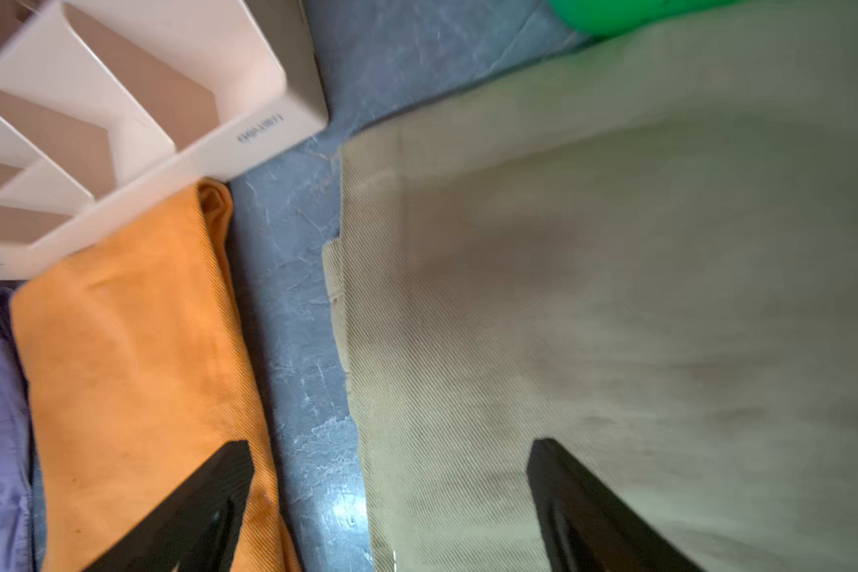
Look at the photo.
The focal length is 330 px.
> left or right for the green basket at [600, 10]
right
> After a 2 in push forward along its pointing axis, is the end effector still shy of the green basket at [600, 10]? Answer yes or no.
yes
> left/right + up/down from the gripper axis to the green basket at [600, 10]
3.6 in right / 4.8 in up
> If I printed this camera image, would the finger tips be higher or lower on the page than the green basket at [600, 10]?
lower
